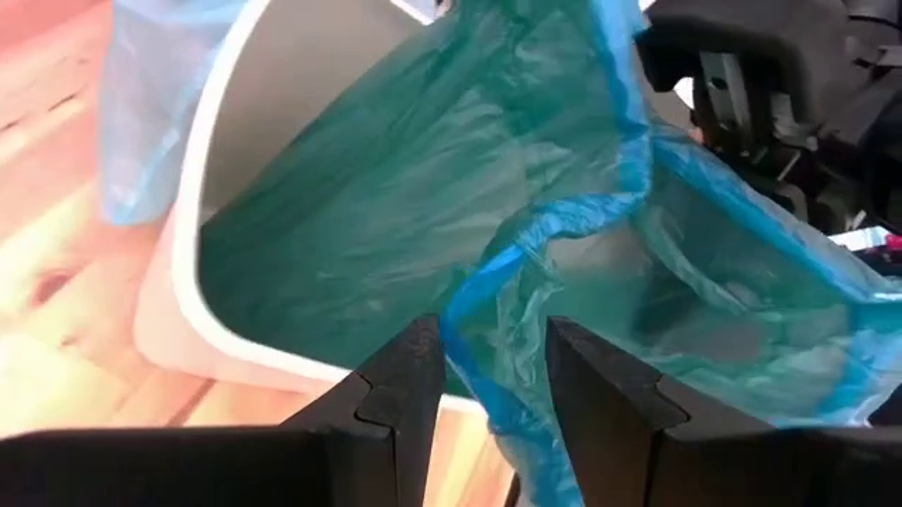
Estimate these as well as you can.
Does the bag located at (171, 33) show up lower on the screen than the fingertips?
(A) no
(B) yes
(A) no
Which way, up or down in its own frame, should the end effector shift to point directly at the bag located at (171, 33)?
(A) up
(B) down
(A) up
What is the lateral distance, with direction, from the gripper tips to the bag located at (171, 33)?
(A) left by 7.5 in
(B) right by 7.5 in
(A) left by 7.5 in
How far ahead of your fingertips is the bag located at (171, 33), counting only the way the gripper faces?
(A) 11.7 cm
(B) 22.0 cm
(B) 22.0 cm
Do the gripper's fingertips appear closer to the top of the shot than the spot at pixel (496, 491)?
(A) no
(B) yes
(B) yes
